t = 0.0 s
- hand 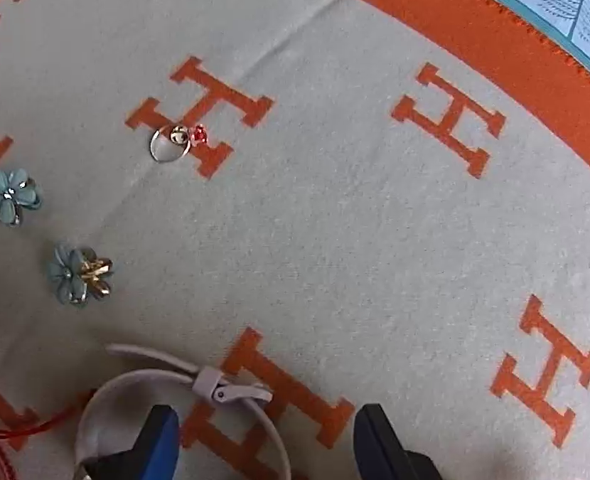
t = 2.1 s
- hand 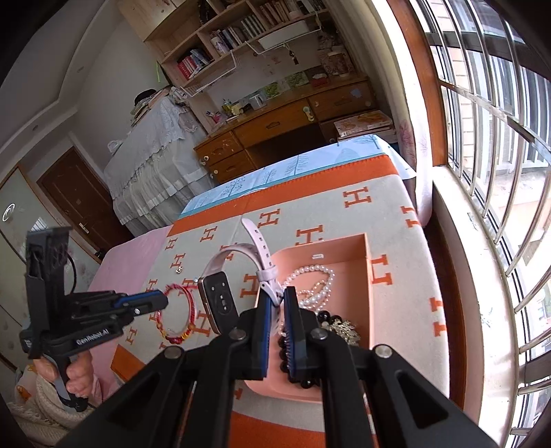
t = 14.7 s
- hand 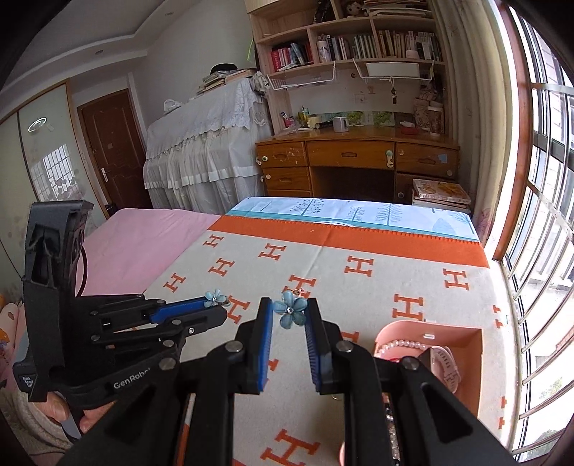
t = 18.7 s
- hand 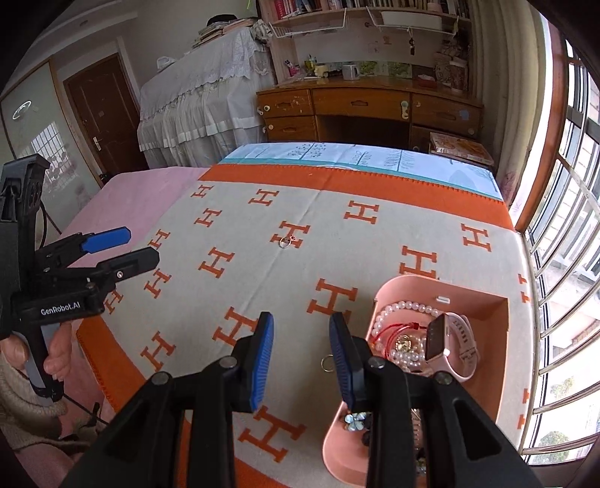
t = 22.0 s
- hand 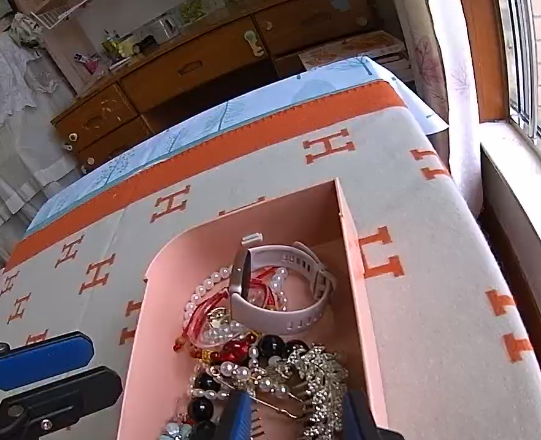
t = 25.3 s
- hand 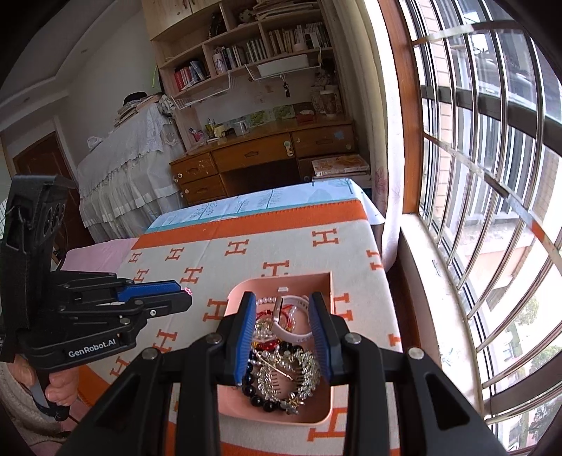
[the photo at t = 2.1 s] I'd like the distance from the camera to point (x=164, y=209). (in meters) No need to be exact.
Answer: 1.66m.
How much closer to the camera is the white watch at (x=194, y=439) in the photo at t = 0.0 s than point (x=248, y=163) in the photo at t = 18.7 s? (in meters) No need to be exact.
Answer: 0.38m.
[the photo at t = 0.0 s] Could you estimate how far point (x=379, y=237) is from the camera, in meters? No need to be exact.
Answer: 0.16m.
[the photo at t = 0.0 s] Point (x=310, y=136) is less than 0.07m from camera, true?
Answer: No.
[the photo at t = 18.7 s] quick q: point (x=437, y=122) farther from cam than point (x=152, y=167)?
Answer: No.
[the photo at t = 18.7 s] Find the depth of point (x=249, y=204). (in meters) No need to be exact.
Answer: 0.38m.
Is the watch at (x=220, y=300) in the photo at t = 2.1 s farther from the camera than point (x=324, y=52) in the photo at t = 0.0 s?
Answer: No.
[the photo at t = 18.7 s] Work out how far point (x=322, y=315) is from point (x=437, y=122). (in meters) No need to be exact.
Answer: 1.03m.
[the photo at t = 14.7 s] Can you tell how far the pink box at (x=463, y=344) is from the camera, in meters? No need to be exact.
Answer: 0.18m.
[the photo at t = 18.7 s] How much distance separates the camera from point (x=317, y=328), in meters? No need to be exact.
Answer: 0.22m.
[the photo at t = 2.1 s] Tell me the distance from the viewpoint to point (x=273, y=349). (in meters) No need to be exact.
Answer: 0.22m.
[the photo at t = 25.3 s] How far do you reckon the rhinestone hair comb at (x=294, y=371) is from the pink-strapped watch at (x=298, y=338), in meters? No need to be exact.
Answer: 0.04m.
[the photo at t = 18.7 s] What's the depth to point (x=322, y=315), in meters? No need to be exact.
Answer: 0.23m.
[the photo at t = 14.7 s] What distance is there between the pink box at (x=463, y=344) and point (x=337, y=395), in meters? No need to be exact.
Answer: 0.17m.
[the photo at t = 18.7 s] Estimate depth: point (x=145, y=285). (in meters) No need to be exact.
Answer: 0.31m.
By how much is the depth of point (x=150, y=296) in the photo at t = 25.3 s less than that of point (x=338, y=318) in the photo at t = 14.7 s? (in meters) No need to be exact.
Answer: 0.15m.
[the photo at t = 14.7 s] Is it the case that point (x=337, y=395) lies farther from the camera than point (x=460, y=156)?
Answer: No.
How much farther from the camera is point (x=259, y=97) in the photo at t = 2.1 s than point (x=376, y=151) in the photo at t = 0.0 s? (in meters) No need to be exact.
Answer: 0.91m.
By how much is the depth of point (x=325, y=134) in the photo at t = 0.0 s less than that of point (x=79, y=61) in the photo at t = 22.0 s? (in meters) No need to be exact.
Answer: 1.25m.
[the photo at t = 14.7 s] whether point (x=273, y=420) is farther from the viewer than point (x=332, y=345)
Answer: Yes.
